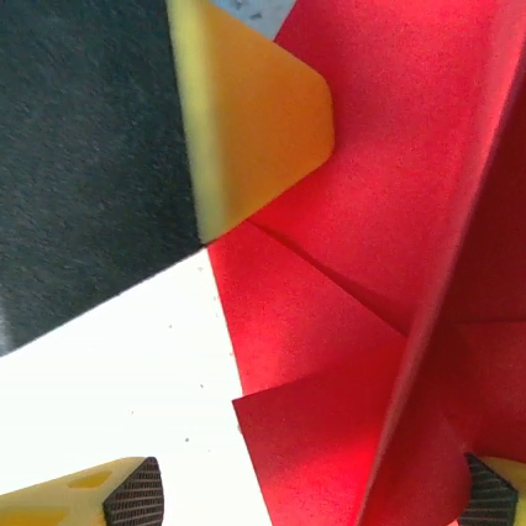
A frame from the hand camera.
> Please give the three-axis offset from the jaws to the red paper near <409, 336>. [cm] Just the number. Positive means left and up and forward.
(-2.1, 2.1, 2.0)
